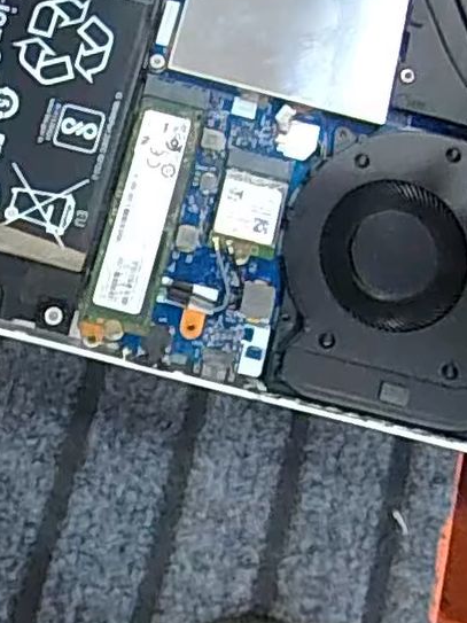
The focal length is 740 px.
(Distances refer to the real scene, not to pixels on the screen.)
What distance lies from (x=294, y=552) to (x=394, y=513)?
3.6 cm

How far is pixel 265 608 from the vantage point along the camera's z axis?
25.7 centimetres

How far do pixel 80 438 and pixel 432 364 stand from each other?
0.115 metres

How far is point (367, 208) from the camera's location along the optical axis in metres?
0.245

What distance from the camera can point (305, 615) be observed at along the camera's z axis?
0.849 ft

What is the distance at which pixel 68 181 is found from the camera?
0.233 metres

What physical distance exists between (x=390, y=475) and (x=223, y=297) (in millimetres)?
83

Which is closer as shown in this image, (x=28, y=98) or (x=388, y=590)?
(x=28, y=98)

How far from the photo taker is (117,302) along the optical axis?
23.4 centimetres

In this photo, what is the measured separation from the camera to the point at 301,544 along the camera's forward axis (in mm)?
259

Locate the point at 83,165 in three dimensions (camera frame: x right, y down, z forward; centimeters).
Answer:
(-4.9, -4.7, 23.4)

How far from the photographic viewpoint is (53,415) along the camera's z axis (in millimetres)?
251

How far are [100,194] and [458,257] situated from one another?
11.9 centimetres

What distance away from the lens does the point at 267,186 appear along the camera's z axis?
0.241m

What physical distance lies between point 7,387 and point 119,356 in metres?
0.042

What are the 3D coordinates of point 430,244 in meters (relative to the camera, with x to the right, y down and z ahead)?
(0.064, -0.023, 0.246)

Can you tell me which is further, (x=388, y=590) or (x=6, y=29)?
(x=388, y=590)

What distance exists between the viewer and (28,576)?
24.8cm

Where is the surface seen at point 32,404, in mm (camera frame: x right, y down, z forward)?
(-66, 29, 251)

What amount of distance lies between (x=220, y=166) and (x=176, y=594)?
13.6 centimetres
